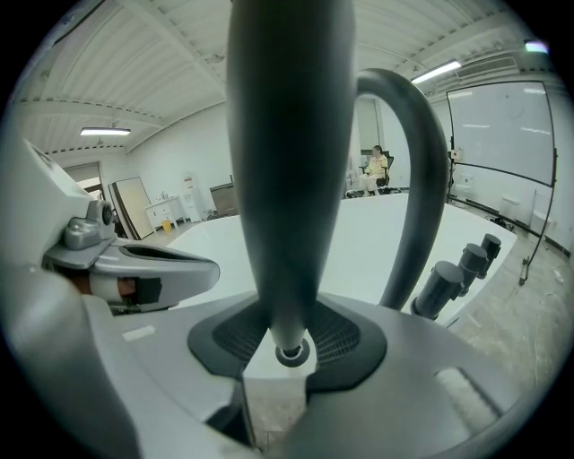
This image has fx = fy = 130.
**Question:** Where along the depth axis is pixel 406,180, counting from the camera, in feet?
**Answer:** 9.8 ft.

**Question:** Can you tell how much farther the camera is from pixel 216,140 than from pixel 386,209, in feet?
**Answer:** 6.2 ft.

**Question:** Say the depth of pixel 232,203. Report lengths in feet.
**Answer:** 8.8 ft.

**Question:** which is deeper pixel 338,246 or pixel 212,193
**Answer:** Pixel 212,193.

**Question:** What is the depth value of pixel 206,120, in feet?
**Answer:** 8.0 ft.

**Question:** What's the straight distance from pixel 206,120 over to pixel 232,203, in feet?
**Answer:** 7.1 ft.

